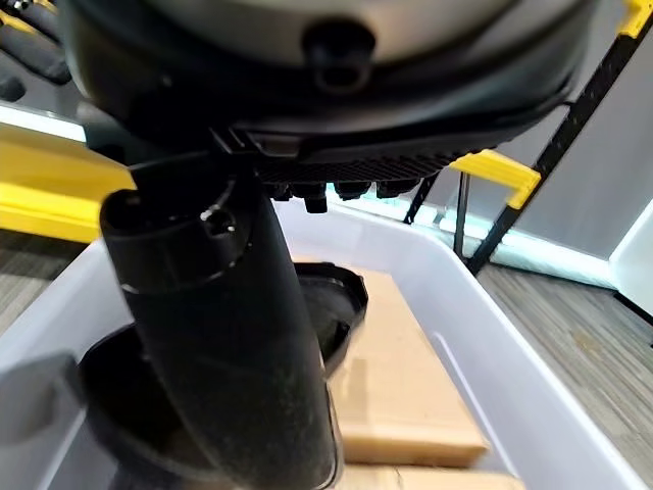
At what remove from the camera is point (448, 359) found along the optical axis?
13.13 inches

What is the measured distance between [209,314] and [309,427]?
47 mm

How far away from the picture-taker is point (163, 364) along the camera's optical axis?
0.224ft

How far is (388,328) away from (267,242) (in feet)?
0.94

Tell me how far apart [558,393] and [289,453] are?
0.26 metres

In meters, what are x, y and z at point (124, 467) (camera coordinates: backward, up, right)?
(-0.161, -0.112, -0.106)

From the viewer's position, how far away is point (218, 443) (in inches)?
3.10

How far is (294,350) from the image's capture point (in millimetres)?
74

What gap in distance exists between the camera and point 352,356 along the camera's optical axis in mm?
279

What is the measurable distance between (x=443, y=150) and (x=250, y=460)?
9.1 cm

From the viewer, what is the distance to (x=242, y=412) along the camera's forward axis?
0.07 m

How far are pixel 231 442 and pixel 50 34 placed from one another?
278 mm

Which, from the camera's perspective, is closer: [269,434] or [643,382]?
[269,434]

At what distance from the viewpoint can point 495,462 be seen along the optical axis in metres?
0.25

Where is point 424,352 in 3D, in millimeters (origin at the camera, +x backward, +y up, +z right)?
(-318, -101, 103)

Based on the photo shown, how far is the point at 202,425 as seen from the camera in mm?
76

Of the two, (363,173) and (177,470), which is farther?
(177,470)

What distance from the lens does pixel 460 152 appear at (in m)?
0.06

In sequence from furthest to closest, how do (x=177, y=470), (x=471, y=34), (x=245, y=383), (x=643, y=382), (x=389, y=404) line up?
(x=643, y=382), (x=389, y=404), (x=177, y=470), (x=245, y=383), (x=471, y=34)

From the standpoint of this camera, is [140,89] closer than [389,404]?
Yes

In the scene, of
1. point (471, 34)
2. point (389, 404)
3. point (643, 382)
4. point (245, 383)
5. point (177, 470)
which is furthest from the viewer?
point (643, 382)

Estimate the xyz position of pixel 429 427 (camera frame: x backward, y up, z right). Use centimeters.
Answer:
(-24.6, -13.8, 8.3)
